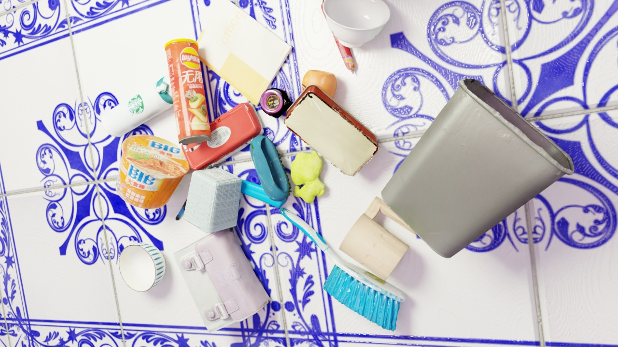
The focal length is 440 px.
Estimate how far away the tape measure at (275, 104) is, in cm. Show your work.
Edges: (263, 110), (285, 92)
Real size parallel to the image plane: about 6.0 cm
Size in pixels = sqrt((285 - 263)^2 + (110 - 92)^2) = 28 px
Depth = focal length * real size / size in pixels = 440 * 6.0 / 28 = 94.3 cm
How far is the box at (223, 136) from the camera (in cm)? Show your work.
Edges: (187, 160), (257, 115)
Real size parallel to the image plane: about 18.3 cm
Size in pixels = sqrt((257 - 187)^2 + (160 - 115)^2) = 83 px
Depth = focal length * real size / size in pixels = 440 * 18.3 / 83 = 97.0 cm
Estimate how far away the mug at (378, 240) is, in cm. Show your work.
Edges: (395, 214), (360, 264)
Real size parallel to the image plane: about 11.4 cm
Size in pixels = sqrt((395 - 360)^2 + (264 - 214)^2) = 61 px
Depth = focal length * real size / size in pixels = 440 * 11.4 / 61 = 82.2 cm
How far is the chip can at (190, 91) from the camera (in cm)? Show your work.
Edges: (179, 38), (196, 143)
Real size parallel to the image plane: about 22.3 cm
Size in pixels = sqrt((196 - 179)^2 + (143 - 38)^2) = 106 px
Depth = focal length * real size / size in pixels = 440 * 22.3 / 106 = 92.6 cm
